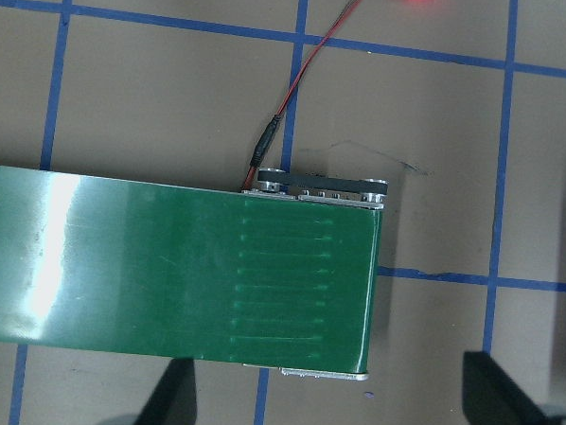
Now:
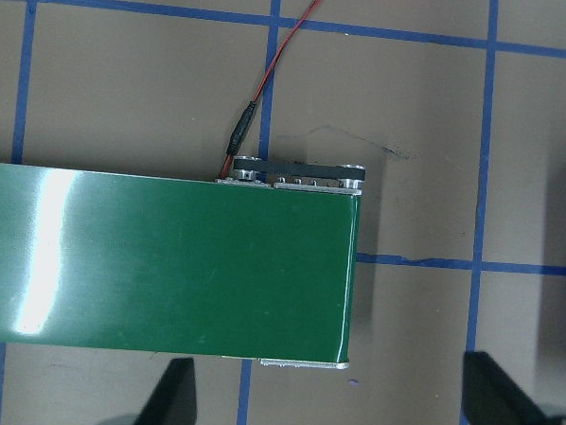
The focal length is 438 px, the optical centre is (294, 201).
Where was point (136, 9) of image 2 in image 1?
[166, 24]
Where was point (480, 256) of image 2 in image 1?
[496, 272]
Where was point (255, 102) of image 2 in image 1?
[279, 116]
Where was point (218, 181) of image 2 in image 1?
[243, 192]
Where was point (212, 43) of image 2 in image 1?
[238, 57]
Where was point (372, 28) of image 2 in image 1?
[393, 47]
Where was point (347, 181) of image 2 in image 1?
[370, 195]
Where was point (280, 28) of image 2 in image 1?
[305, 45]
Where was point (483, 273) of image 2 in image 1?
[498, 288]
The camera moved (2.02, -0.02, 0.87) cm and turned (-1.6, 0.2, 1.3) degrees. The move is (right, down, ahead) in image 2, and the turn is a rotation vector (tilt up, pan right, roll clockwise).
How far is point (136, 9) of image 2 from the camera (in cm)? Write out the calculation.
Same point in image 1: (166, 24)
Lens distortion: small
Corrected for the turn = (166, 24) rotated by (1.6, -0.2, -1.3) degrees = (159, 12)
Shift in x = 159 - 136 = 23 px
Pixels from centre = 159 - 294 = -135 px
Depth = (focal length · move right - pixels from centre · move ahead) / shift = (438 · 2.02 - (-135) · 0.87) / 23 = (884.76 - (-117.45)) / 23 = 1002.21 / 23 = 43.6 cm
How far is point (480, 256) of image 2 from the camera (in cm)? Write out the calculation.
Same point in image 1: (496, 272)
Lens distortion: small
Corrected for the turn = (496, 272) rotated by (1.6, -0.2, -1.3) degrees = (495, 255)
Shift in x = 495 - 480 = 15 px
Pixels from centre = 495 - 294 = 201 px
Depth = (focal length · move right - pixels from centre · move ahead) / shift = (438 · 2.02 - 201 · 0.87) / 15 = (884.76 - 174.87) / 15 = 709.89 / 15 = 47.3 cm
